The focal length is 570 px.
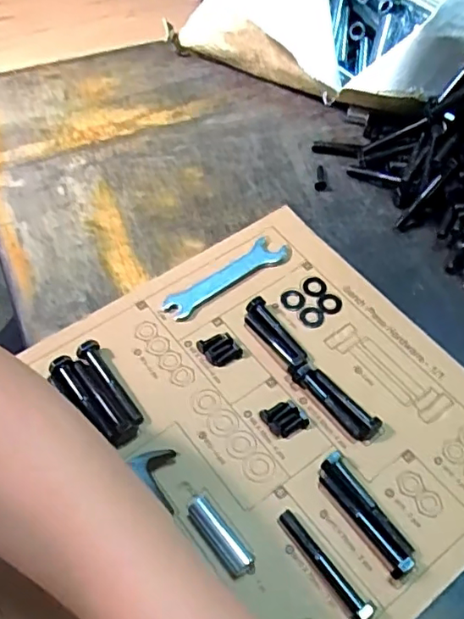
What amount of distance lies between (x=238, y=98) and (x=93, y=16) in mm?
206

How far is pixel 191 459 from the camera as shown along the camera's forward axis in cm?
38.0

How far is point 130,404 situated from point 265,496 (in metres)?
0.112

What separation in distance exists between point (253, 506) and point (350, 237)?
25.6cm

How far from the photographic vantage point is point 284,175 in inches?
21.69

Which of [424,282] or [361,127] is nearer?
[424,282]

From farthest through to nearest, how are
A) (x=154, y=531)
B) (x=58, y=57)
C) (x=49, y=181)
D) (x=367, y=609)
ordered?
(x=58, y=57) > (x=49, y=181) > (x=367, y=609) > (x=154, y=531)

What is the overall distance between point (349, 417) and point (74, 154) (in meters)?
0.359

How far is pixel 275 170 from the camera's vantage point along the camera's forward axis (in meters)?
0.552

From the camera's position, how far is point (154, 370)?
16.46 inches

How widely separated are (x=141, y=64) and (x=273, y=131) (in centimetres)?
17.4

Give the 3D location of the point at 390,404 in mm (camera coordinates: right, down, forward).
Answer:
(114, 68, 402)

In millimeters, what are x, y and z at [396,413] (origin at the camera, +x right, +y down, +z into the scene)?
(117, 74, 398)

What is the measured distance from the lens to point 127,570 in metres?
0.247

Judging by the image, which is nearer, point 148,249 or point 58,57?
point 148,249

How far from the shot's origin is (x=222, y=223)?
508mm

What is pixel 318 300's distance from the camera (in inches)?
18.03

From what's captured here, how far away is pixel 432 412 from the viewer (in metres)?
0.399

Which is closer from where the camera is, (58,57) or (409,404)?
(409,404)

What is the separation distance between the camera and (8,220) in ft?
1.648

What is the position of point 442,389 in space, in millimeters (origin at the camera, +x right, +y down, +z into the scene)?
(154, 58, 409)

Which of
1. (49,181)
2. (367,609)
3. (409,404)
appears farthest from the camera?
(49,181)
